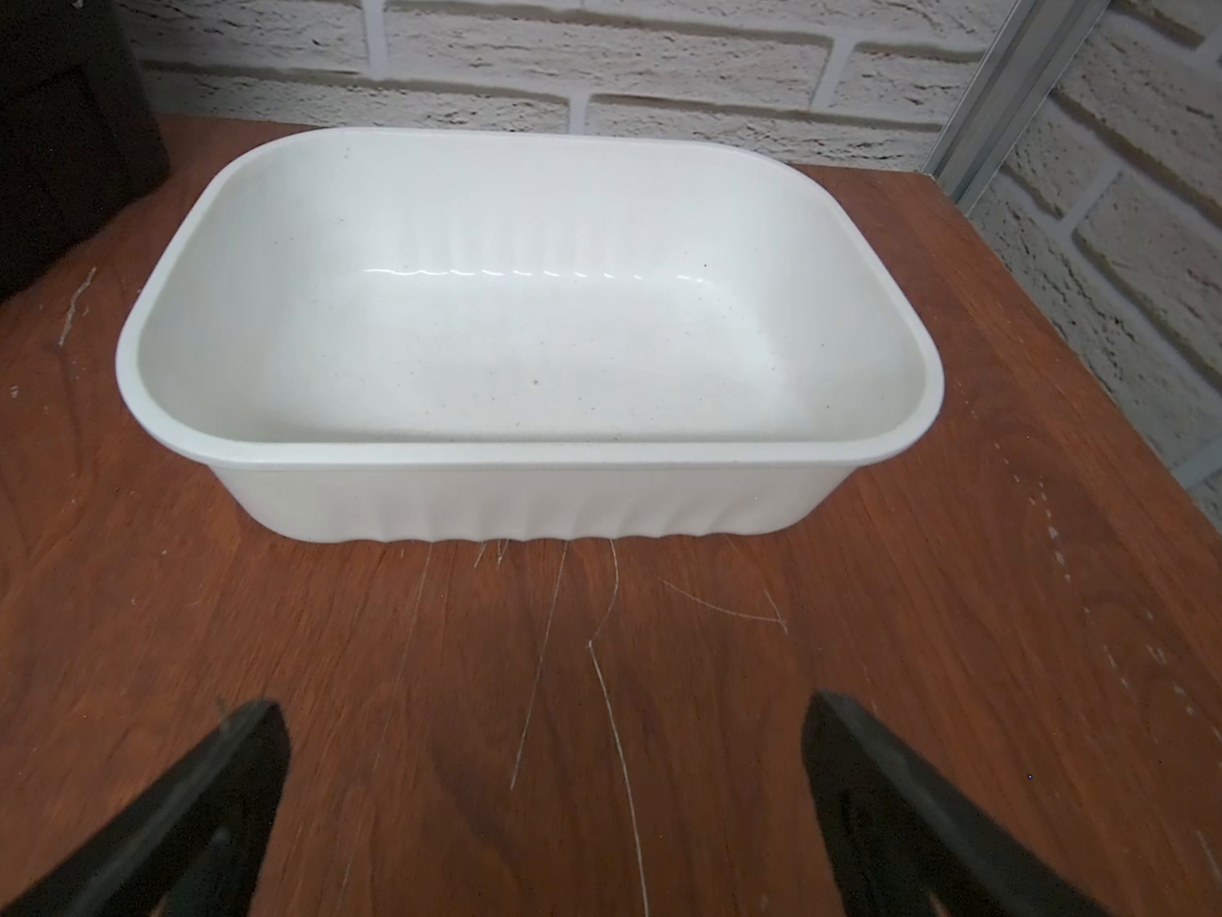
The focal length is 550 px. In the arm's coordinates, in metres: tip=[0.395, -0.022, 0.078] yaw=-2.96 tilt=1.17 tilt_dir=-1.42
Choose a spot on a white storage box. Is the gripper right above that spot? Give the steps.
White storage box: pixel (453, 333)
Spot straight below the gripper: (533, 797)
Error right in the picture ≈ -0.040 m
Error up in the picture ≈ 0.167 m
Picture right, in the arm's axes = (cos(yaw), sin(yaw)) = (cos(-2.96), sin(-2.96)) = (-0.984, -0.181)
Picture up, in the arm's axes = (-sin(yaw), cos(yaw)) = (0.181, -0.984)
Move = error right · picture right + error up · picture up = -0.040 · (-0.984, -0.181) + 0.167 · (0.181, -0.984) = (0.070, -0.157) m
Target = tip + move = (0.395, -0.022) + (0.070, -0.157) = (0.465, -0.179) m
Length of the move = √(0.070² + (-0.157)²) = 0.172 m
Lined up (within 0.02 m)? 0.172 ≥ 0.02, so no
